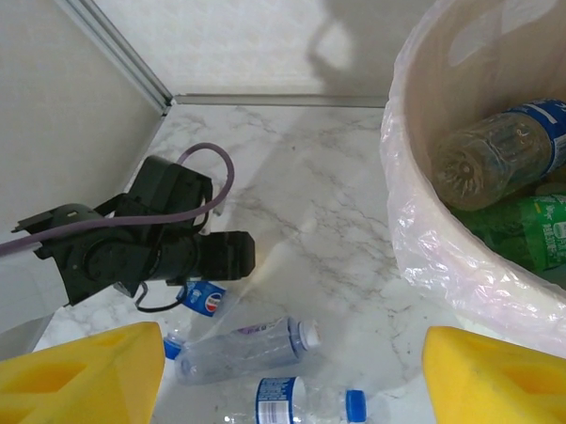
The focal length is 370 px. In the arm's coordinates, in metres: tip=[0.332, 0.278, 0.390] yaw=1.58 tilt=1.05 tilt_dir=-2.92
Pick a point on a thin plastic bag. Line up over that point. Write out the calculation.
Thin plastic bag: pixel (505, 42)
Spot straight below the gripper: (414, 418)
Gap right in the image ≈ 0.126 m
Gap up in the image ≈ 0.238 m
Image right, in the arm's axes = (cos(yaw), sin(yaw)) = (cos(1.58), sin(1.58)) = (-0.009, 1.000)
Image up, in the arm's axes = (-sin(yaw), cos(yaw)) = (-1.000, -0.009)
Move = gap right × image right + gap up × image up = 0.126 × (-0.009, 1.000) + 0.238 × (-1.000, -0.009) = (-0.239, 0.124) m
New position = tip + move = (0.332, 0.278) + (-0.239, 0.124) = (0.093, 0.402) m
Distance to move = √((-0.239)² + 0.124²) = 0.269 m
Lined up to begin with (within 0.02 m)? 0.269 ≥ 0.02, so no
